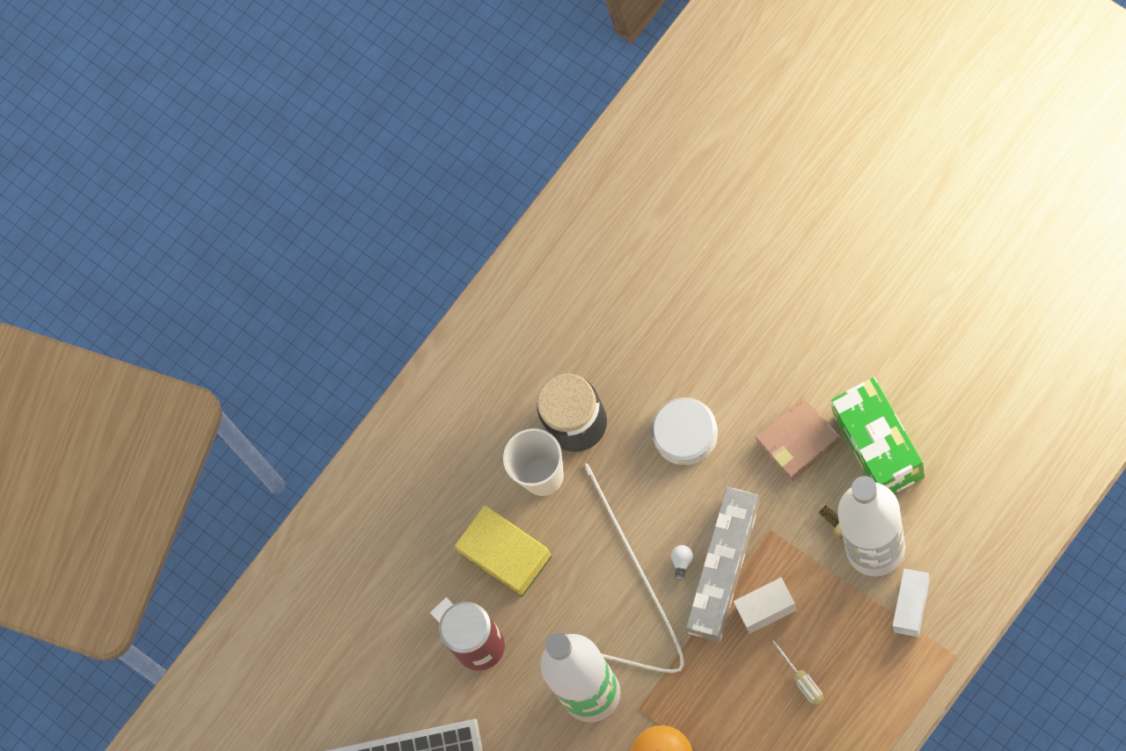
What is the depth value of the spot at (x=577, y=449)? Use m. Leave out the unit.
4.00

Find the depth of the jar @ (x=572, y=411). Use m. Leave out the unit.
3.92

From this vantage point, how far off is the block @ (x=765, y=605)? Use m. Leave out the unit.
3.88

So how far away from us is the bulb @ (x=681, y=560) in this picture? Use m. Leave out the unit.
3.93

